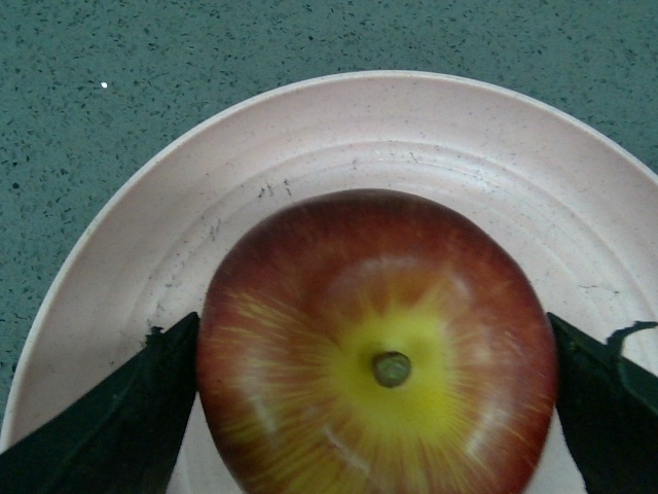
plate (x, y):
<411, 124>
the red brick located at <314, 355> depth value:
No red brick in view
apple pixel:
<380, 351>
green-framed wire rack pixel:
No green-framed wire rack in view
